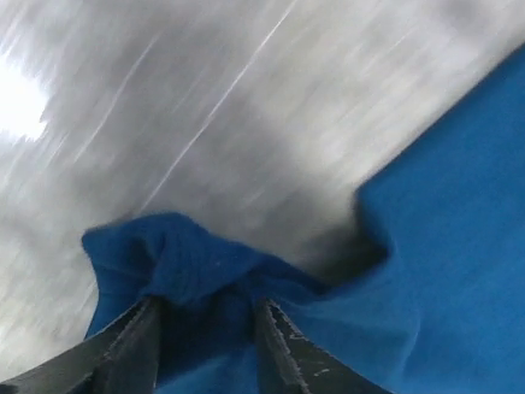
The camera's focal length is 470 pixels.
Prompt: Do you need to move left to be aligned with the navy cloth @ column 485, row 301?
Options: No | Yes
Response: No

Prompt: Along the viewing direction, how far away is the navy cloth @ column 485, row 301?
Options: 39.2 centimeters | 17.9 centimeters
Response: 17.9 centimeters

